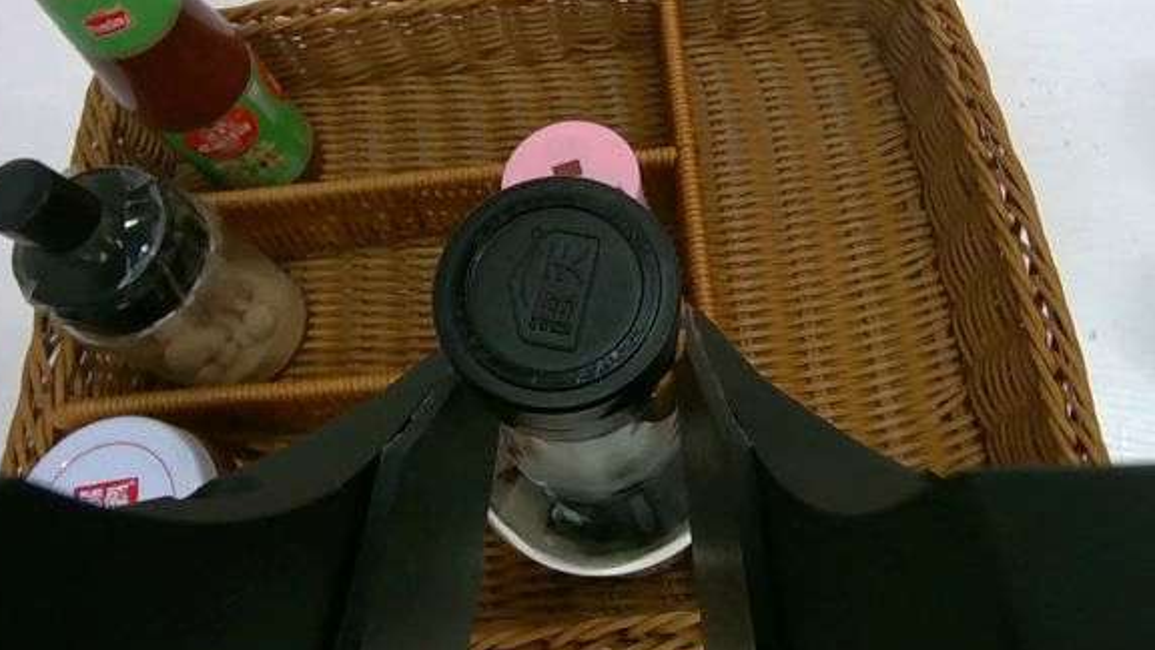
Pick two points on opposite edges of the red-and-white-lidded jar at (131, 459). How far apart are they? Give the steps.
True span ≈ 5.6 cm
Edge pixels: (28, 473), (207, 450)
Span in pixels = sqrt((207 - 28)^2 + (473 - 450)^2) = 180 px
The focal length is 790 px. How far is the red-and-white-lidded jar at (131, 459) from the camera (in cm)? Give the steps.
Depth = focal length * true span / span in pixels = 790 * 5.6 / 180 = 24.6 cm
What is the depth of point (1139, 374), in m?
0.33
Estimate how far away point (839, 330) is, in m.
0.34
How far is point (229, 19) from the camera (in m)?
0.37
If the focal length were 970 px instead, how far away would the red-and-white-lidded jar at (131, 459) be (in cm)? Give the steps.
Depth = focal length * true span / span in pixels = 970 * 5.6 / 180 = 30.2 cm
